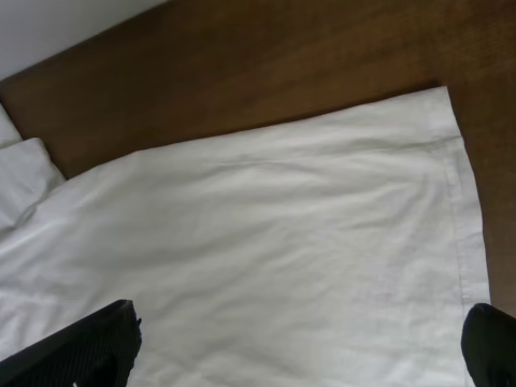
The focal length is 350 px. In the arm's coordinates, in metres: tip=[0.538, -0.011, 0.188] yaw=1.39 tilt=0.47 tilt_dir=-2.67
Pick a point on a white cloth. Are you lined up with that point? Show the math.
White cloth: pixel (284, 237)
Spot straight below the gripper: (374, 222)
Error right in the image ≈ -0.077 m
Error up in the image ≈ -0.016 m
Image right, in the arm's axes = (cos(yaw), sin(yaw)) = (cos(1.39), sin(1.39)) = (0.180, 0.984)
Image up, in the arm's axes = (-sin(yaw), cos(yaw)) = (-0.984, 0.180)
Move = error right · image right + error up · image up = -0.077 · (0.180, 0.984) + (-0.016) · (-0.984, 0.180) = (0.002, -0.079) m
Goal = tip + move = (0.538, -0.011) + (0.002, -0.079) = (0.540, -0.090) m
Length of the move = √(0.002² + (-0.079)²) = 0.079 m
Lined up (within 0.02 m)? 0.079 ≥ 0.02, so no
